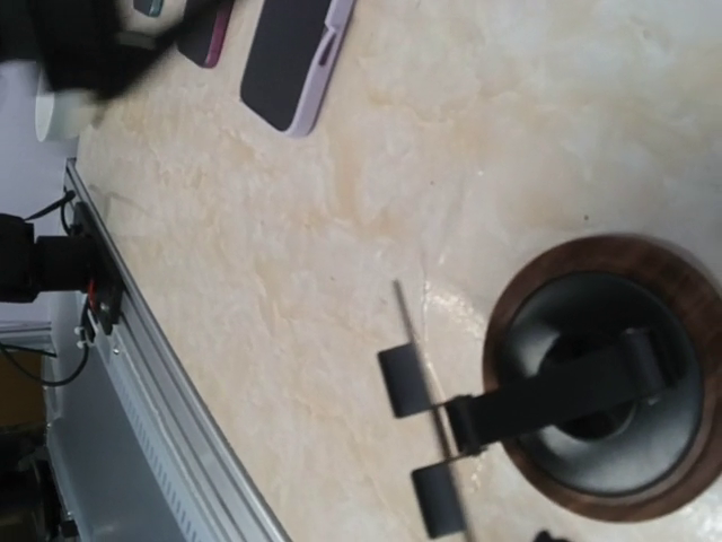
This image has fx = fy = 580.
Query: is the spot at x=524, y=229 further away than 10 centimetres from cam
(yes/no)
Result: Yes.
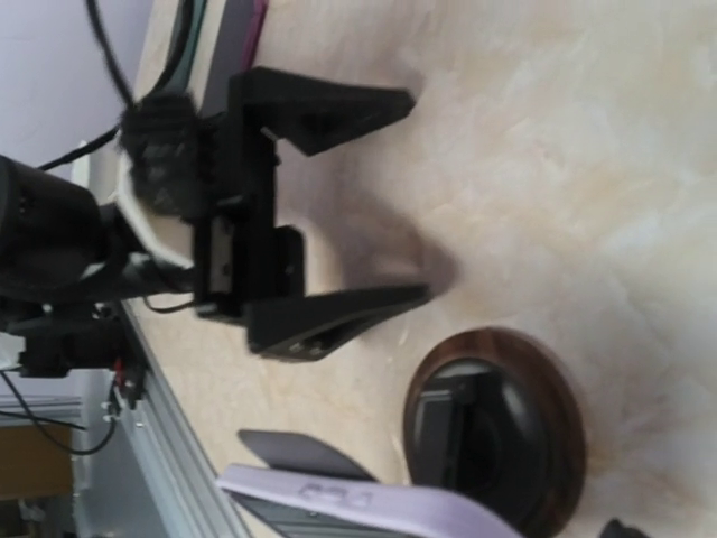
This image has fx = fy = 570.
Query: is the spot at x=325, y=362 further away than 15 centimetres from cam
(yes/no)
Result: Yes.
